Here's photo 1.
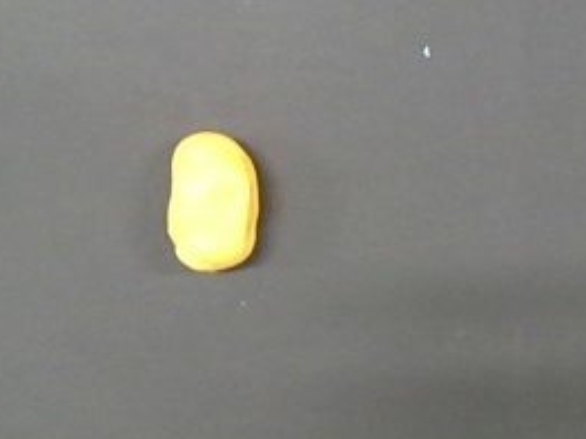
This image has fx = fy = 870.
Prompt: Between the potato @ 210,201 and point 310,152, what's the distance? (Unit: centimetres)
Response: ~8.5 cm

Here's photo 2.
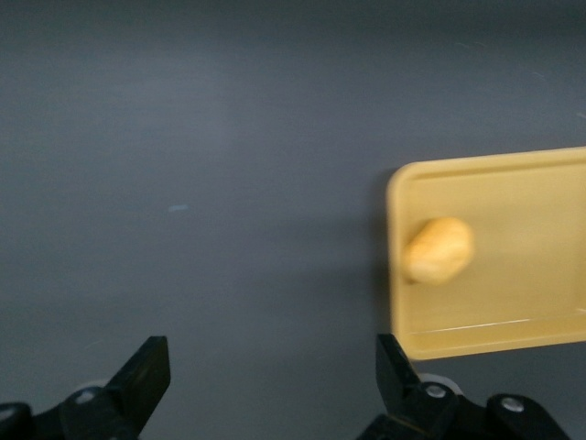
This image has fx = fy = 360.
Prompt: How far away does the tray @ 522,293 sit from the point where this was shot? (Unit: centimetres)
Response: ~49.1 cm

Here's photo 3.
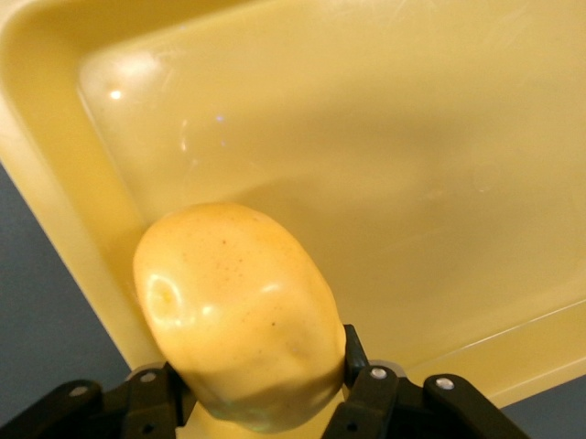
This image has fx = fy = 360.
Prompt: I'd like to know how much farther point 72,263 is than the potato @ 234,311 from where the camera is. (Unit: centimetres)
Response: ~3.5 cm

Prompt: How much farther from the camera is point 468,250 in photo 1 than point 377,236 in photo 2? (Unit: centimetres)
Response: 14.7 cm

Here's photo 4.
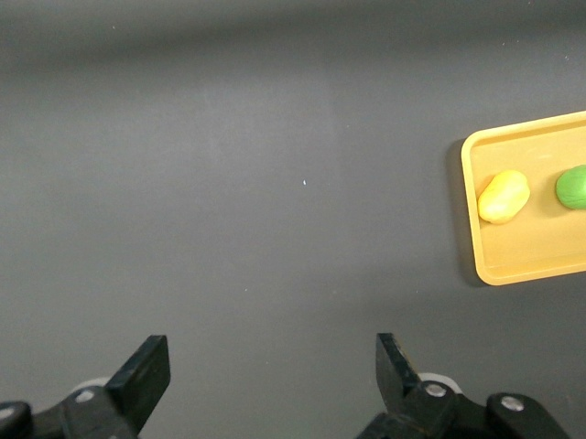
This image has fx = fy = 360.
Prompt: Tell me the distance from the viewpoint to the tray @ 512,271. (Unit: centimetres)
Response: ~60.9 cm

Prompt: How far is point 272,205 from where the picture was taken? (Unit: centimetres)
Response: ~62.7 cm

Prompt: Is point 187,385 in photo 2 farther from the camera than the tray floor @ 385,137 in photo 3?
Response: Yes

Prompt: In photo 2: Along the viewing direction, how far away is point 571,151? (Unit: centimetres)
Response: ~44.5 cm

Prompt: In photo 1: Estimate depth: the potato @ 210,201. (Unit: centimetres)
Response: ~56.9 cm

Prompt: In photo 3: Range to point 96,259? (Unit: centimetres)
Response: ~14.2 cm

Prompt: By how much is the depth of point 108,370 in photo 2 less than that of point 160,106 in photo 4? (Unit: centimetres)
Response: 13.5 cm

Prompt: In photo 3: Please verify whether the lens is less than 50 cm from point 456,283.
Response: Yes

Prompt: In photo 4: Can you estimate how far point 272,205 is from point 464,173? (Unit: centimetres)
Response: ~32.8 cm

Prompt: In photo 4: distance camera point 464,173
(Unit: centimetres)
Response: ~58.6 cm

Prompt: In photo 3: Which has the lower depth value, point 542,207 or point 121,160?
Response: Point 121,160

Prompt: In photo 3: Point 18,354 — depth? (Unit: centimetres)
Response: ~17.8 cm

